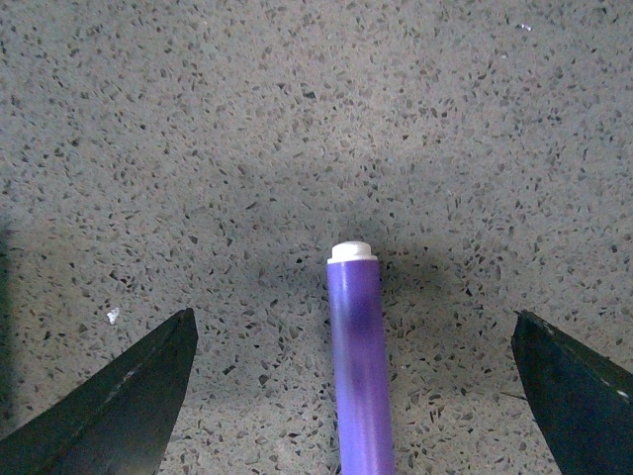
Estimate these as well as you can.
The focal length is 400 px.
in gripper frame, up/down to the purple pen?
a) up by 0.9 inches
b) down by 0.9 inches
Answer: b
